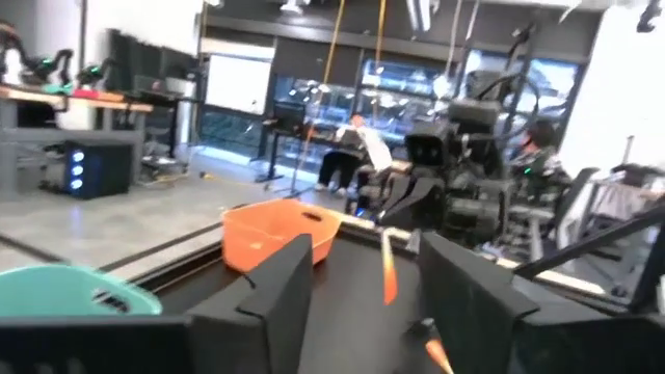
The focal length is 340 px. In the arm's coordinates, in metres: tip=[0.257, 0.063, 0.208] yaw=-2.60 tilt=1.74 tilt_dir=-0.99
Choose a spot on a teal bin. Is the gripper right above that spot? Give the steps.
Teal bin: at (49, 290)
Going straight down, the gripper lands: below the picture
Gap right in the picture ≈ -0.240 m
Gap up in the picture ≈ 0.172 m
Picture right, in the arm's axes = (cos(yaw), sin(yaw)) = (cos(-2.60), sin(-2.60)) = (-0.857, -0.516)
Picture up, in the arm's axes = (-sin(yaw), cos(yaw)) = (0.516, -0.857)
Move = gap right × picture right + gap up × picture up = -0.240 × (-0.857, -0.516) + 0.172 × (0.516, -0.857) = (0.294, -0.024) m
Target = tip + move = (0.257, 0.063) + (0.294, -0.024) = (0.551, 0.039) m
Length of the move = √(0.294² + (-0.024)²) = 0.295 m
Lined up (within 0.02 m)? 0.295 ≥ 0.02, so no
